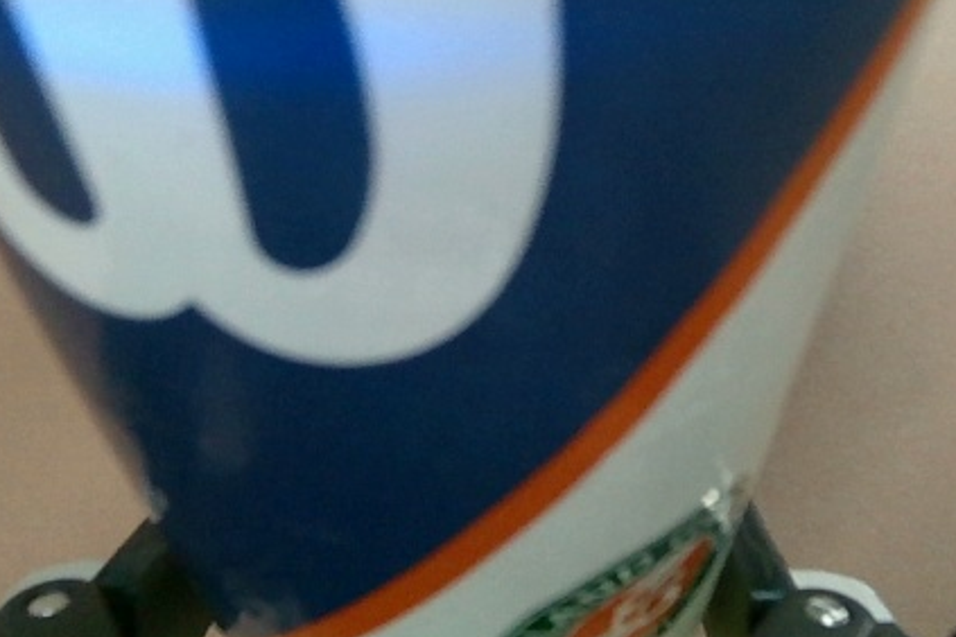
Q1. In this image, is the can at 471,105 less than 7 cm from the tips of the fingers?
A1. no

